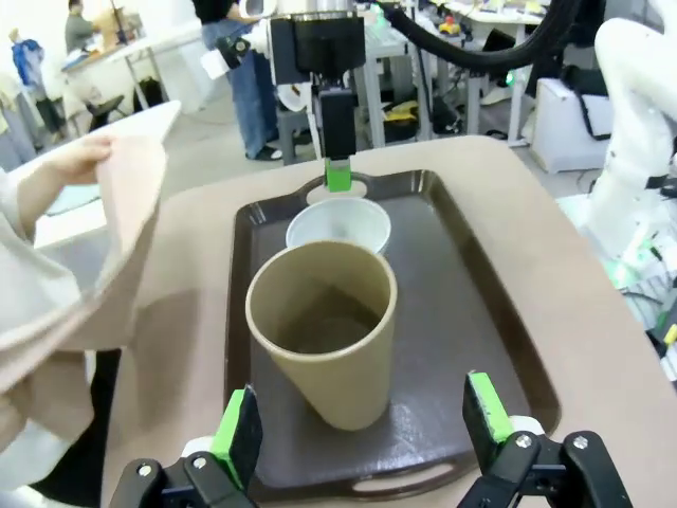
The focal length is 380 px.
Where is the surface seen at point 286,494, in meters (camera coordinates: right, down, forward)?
(-0.044, 0.196, 0.280)

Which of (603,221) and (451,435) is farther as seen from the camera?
(603,221)

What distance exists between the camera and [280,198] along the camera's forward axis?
1.709 feet

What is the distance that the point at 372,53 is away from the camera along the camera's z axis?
1.68m

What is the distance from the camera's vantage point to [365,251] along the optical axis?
236 millimetres

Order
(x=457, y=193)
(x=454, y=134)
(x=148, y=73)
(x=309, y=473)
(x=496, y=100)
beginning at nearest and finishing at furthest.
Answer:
(x=309, y=473) → (x=457, y=193) → (x=454, y=134) → (x=496, y=100) → (x=148, y=73)

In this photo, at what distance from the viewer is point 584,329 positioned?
34.5 centimetres

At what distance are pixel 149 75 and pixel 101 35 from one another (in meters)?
0.80

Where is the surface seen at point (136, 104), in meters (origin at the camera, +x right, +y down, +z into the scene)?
(-1.921, -1.490, 3.108)

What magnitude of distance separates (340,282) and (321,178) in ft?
0.93

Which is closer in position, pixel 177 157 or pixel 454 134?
pixel 454 134

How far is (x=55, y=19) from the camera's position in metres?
2.67

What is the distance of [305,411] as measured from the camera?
33.3cm

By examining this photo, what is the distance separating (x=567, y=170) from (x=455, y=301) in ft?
6.84

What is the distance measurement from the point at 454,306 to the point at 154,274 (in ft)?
1.27

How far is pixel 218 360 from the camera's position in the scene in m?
0.38

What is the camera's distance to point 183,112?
3.28 metres

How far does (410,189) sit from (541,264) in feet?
0.68

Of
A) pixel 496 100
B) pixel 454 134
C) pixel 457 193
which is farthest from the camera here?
pixel 496 100

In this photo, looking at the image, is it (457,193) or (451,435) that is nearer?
(451,435)

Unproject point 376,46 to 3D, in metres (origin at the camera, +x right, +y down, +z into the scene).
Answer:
(0.181, -1.041, 1.664)

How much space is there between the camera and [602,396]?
0.957 feet

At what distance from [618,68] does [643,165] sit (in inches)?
6.06
